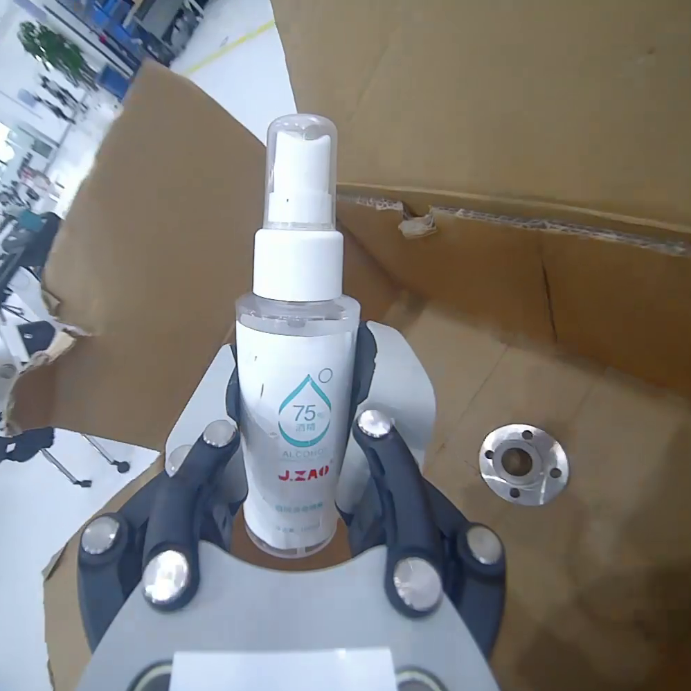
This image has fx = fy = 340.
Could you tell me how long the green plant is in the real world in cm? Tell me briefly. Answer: Probably 107.3 cm.
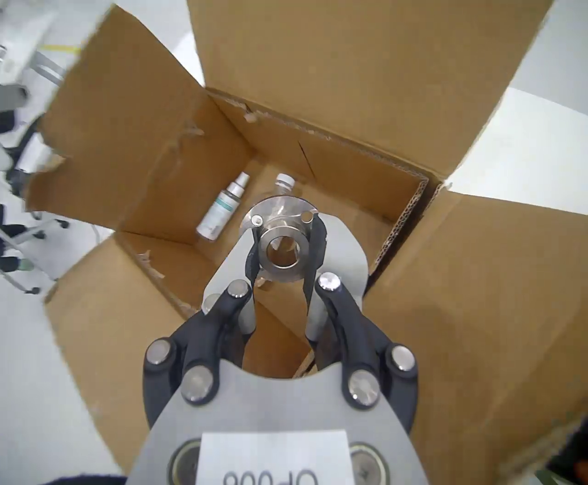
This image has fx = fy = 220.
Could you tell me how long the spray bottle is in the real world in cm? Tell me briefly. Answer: Probably 13.8 cm.
